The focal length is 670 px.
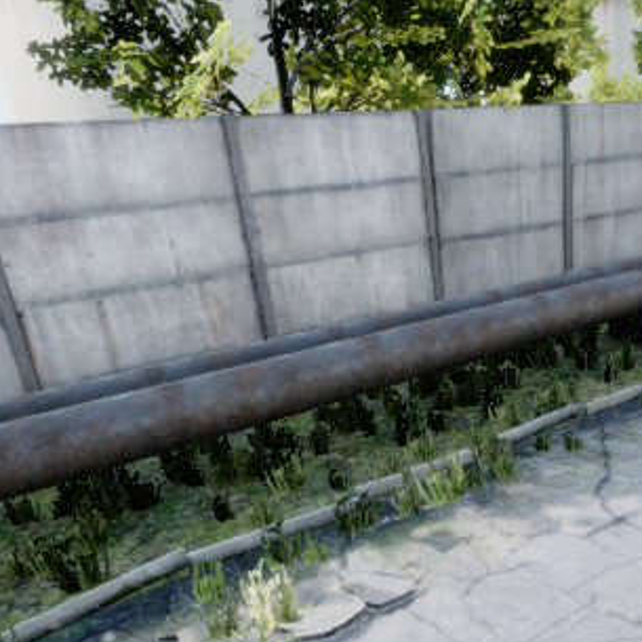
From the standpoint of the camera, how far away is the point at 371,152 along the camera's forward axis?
10.1 meters

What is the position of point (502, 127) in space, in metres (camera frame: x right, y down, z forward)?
(2.90, -2.99, 10.93)

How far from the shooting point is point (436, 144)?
10.4 meters

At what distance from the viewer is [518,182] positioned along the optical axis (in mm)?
11222

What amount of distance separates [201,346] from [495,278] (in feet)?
16.5

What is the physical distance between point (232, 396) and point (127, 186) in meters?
3.61

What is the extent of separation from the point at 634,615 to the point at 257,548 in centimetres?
305

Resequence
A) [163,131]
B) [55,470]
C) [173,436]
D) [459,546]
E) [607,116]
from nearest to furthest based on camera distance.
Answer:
[459,546], [55,470], [173,436], [163,131], [607,116]

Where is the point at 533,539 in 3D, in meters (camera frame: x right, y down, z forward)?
(1.63, 1.68, 4.83)

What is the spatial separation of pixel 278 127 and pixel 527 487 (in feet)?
19.3

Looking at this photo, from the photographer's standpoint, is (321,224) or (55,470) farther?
(321,224)

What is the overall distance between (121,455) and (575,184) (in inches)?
365

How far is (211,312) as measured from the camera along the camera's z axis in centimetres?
920

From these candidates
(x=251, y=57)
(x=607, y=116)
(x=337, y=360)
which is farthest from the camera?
(x=251, y=57)

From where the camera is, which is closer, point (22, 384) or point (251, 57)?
point (22, 384)

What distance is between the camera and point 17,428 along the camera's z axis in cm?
558

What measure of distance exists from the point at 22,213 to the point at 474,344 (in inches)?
201

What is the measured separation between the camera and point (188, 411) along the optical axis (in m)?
5.99

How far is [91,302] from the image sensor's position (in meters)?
8.57

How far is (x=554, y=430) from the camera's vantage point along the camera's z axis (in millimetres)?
7023

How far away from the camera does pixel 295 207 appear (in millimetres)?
9632

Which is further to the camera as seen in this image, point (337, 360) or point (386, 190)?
point (386, 190)

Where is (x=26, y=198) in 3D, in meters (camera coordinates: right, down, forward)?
(-3.08, -1.21, 8.24)
